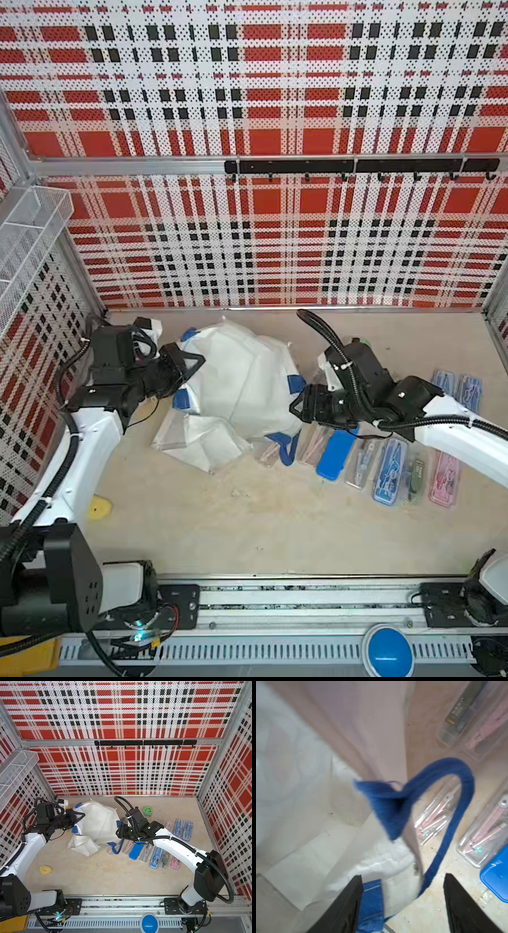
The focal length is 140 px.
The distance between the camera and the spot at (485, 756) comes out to 21.1cm.
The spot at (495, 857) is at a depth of 19.3cm.
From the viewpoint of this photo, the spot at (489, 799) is 20.5cm away.
